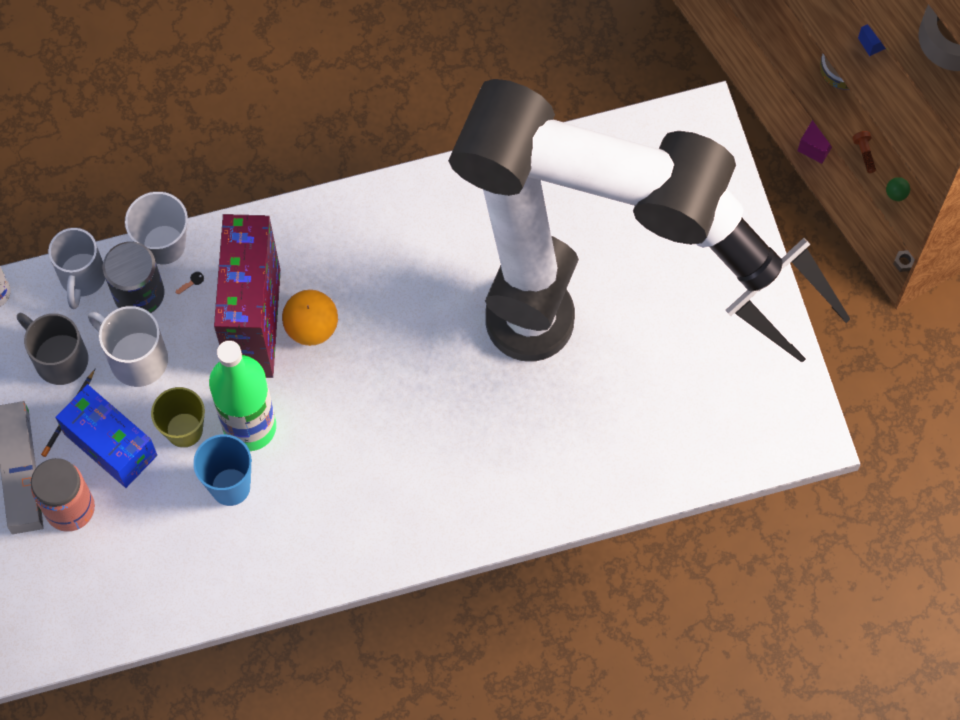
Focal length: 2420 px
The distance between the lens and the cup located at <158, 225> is 3.51m.
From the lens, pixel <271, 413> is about 3.34m away.
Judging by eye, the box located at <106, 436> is 3.33m from the camera.
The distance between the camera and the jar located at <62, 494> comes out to 3.24m.
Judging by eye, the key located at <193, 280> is 3.49m from the camera.
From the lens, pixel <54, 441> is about 3.40m away.
